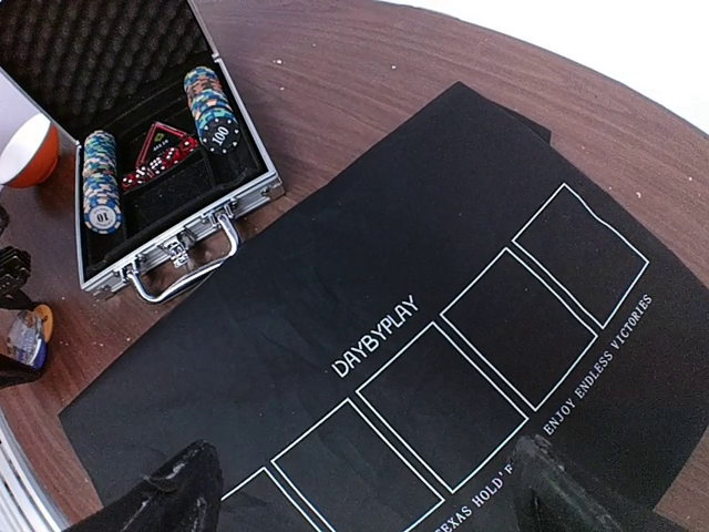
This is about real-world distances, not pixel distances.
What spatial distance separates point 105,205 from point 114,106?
0.470 ft

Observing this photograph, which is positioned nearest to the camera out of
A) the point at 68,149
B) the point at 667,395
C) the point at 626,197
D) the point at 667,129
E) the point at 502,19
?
the point at 667,395

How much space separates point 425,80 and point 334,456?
352 mm

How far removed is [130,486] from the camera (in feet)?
0.733

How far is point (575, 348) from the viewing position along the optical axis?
231 mm

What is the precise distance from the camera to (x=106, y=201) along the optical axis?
301mm

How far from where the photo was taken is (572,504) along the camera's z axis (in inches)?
2.29

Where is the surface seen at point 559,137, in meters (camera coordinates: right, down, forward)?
(0.190, -0.119, 0.309)

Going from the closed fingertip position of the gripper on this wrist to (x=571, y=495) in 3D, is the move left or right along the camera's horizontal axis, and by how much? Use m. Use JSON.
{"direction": "right", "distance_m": 0.042}

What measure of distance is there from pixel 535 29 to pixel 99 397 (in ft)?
1.951

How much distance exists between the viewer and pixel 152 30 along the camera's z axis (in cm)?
30.4

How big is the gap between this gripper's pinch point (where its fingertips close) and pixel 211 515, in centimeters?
4.6

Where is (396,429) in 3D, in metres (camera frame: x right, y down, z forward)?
(0.024, 0.108, 0.229)

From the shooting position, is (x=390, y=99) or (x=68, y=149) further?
(x=68, y=149)

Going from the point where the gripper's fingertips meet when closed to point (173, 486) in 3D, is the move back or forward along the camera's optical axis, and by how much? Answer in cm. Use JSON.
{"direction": "back", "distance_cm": 2.4}

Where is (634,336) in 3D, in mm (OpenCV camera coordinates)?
(204, 54, 225)

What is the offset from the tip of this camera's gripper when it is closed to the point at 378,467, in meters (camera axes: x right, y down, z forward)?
(0.010, 0.078, 0.129)

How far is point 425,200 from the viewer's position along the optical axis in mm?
287

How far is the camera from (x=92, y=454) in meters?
0.232

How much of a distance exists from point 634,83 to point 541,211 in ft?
0.857

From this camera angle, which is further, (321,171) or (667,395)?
(321,171)

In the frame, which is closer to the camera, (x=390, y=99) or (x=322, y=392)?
(x=322, y=392)

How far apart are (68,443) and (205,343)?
18.7cm

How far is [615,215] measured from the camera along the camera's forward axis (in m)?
0.257

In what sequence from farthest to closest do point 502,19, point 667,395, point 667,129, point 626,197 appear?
point 502,19 → point 667,129 → point 626,197 → point 667,395

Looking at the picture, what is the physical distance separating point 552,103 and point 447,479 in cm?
35.3

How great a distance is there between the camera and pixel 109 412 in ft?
0.806
